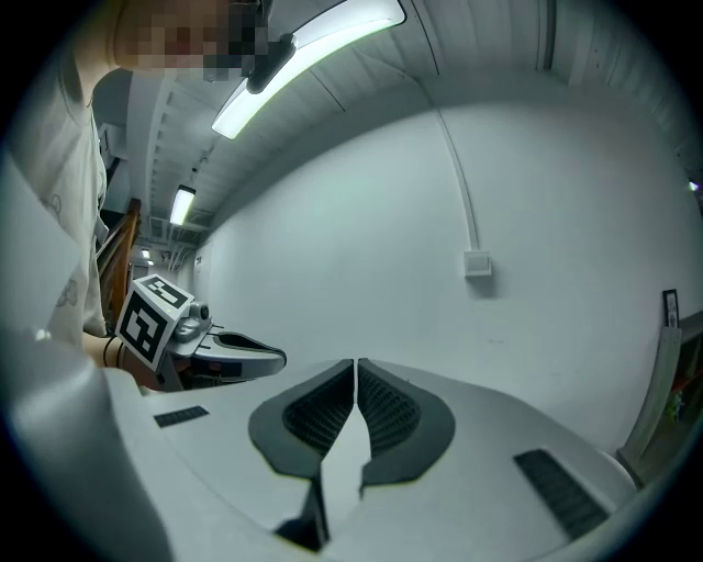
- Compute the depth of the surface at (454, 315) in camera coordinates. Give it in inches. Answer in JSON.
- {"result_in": 20.2}
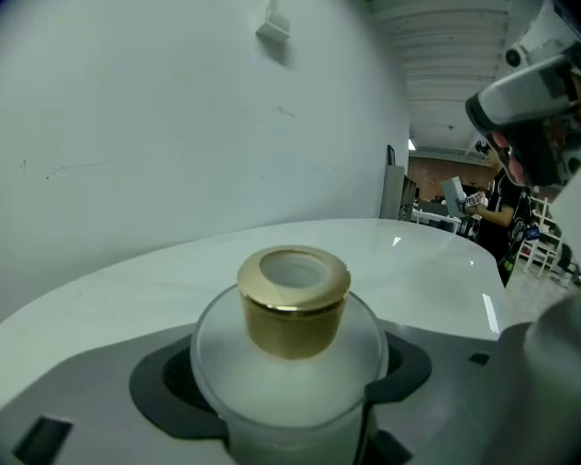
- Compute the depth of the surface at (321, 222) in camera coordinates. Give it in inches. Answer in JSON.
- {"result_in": 19.0}
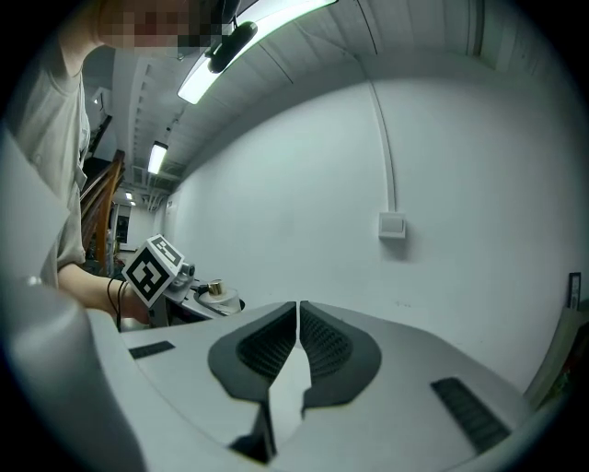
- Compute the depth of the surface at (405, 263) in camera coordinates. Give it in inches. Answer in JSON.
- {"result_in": 15.2}
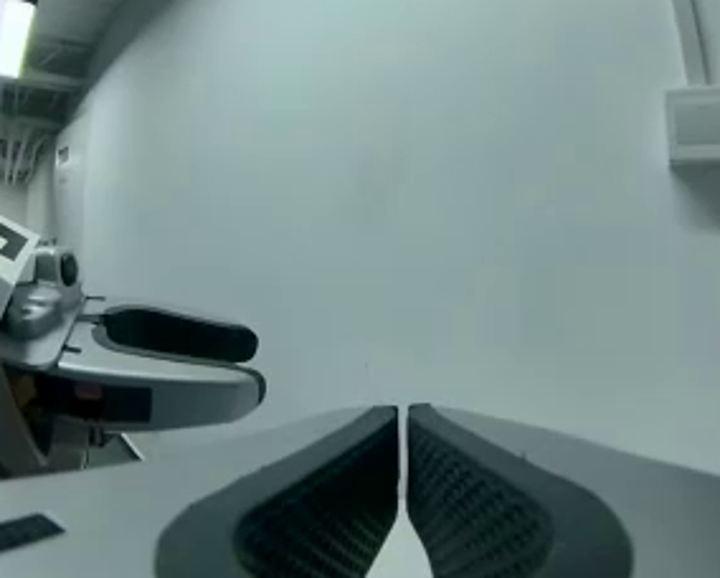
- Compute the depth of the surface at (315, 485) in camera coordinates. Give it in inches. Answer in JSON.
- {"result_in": 2.9}
